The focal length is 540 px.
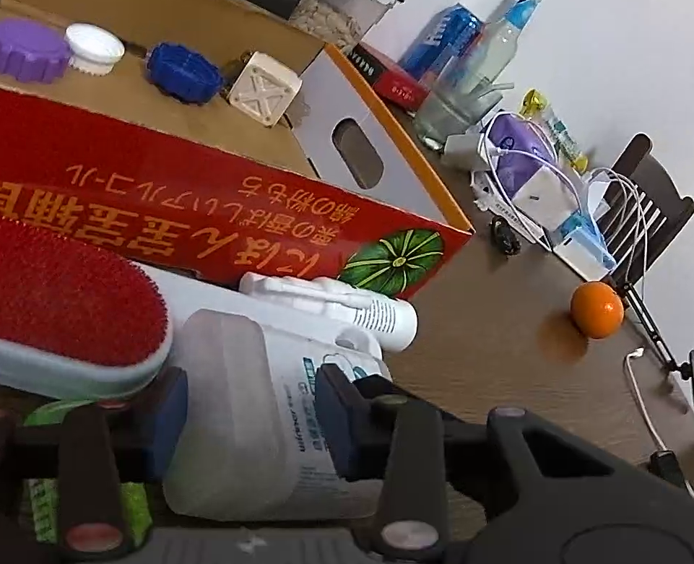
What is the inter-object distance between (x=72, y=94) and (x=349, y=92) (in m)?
0.20

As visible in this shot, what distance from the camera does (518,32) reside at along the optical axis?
72.3 cm

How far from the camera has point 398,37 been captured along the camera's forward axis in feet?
2.39

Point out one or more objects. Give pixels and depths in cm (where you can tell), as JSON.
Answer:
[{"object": "green tube", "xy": [44, 509]}, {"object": "red cardboard box", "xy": [83, 191], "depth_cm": 16.9}, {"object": "blue cap", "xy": [183, 72], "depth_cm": 32.5}, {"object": "orange", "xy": [597, 311], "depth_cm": 54.1}, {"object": "beige cube", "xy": [262, 97], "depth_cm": 37.6}, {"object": "purple cap", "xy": [26, 48], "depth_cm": 23.5}]

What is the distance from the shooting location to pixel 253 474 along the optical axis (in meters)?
0.14

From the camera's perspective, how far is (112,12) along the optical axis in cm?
31.8

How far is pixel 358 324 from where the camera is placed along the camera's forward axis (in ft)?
0.82

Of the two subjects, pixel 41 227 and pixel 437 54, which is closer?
pixel 41 227

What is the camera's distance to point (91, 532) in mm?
58

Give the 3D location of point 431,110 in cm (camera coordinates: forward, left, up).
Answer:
(67.4, -11.5, 22.0)

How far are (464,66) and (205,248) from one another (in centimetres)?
63.4

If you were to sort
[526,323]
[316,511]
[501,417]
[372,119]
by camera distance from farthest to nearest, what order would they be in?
[526,323] > [372,119] > [316,511] > [501,417]

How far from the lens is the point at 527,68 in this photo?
0.83 meters

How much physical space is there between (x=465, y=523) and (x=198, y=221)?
184mm

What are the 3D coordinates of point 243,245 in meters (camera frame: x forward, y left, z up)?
(0.225, 0.044, 0.015)

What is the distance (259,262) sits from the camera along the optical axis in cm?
23.8

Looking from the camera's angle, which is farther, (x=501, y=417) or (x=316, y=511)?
(x=316, y=511)

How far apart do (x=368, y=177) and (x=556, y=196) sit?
370mm
